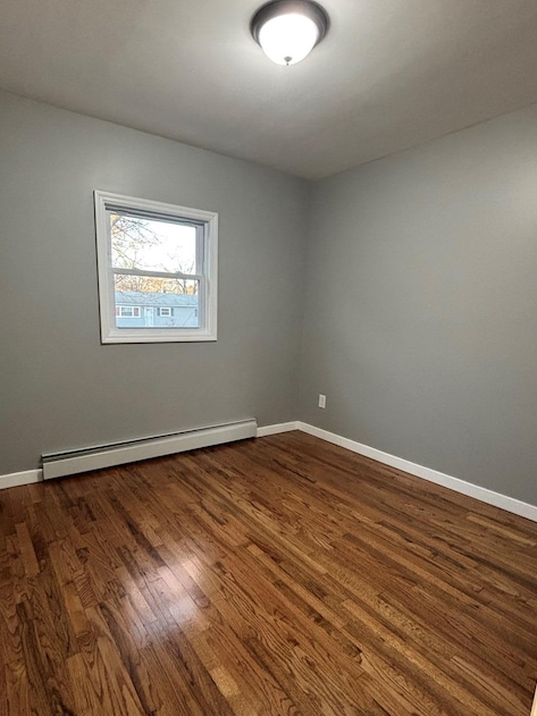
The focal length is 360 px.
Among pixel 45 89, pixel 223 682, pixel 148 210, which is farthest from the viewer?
pixel 148 210

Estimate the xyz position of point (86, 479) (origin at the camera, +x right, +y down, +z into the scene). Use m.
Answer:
(-1.35, 0.91, 2.51)

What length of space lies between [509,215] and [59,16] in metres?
2.63

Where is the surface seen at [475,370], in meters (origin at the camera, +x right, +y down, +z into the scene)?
(1.42, 0.11, 2.57)

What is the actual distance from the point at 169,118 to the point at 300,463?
273cm

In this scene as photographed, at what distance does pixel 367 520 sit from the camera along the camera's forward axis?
7.15ft

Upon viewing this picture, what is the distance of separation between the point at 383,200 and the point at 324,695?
3188 mm

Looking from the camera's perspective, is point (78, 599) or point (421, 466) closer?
point (78, 599)

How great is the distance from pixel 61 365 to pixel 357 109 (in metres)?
2.59

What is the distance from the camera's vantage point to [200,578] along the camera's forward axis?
160 centimetres

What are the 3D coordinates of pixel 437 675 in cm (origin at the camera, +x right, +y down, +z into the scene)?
(59, 113, 121)

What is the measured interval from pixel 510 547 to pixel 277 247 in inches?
115

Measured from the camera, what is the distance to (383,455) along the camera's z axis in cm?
310

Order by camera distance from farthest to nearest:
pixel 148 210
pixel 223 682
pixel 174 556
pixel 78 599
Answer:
pixel 148 210 → pixel 174 556 → pixel 78 599 → pixel 223 682

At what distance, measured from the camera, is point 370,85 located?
7.10 ft

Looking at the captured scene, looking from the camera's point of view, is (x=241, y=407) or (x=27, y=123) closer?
(x=27, y=123)

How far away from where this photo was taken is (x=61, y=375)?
252 cm

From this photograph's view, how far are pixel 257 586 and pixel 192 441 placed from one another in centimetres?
168

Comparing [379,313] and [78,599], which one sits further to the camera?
[379,313]

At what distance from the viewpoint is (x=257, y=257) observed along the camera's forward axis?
135 inches

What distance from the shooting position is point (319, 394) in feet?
12.1

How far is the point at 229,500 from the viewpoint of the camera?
2.32 m

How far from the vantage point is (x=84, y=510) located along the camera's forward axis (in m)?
2.11
